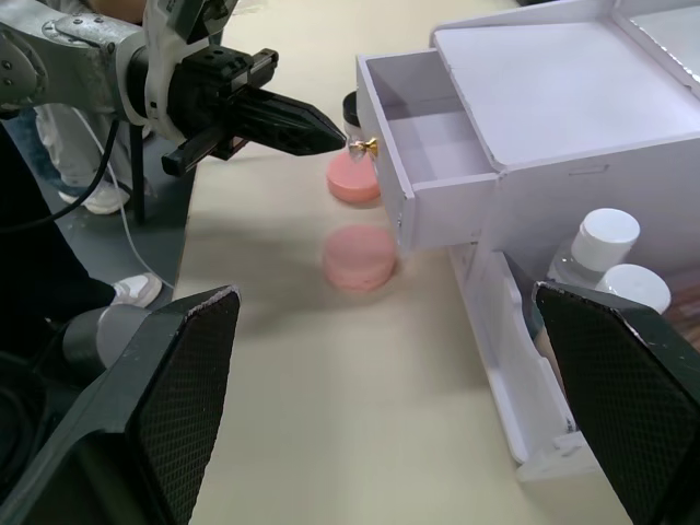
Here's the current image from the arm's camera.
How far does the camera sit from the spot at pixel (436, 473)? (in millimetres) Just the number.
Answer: 233
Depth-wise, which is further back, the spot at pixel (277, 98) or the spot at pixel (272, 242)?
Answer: spot at pixel (272, 242)
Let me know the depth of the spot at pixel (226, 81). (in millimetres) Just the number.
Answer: 242
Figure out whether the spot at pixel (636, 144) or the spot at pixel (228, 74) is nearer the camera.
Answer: spot at pixel (636, 144)
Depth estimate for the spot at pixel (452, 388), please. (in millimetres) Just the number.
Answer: 261
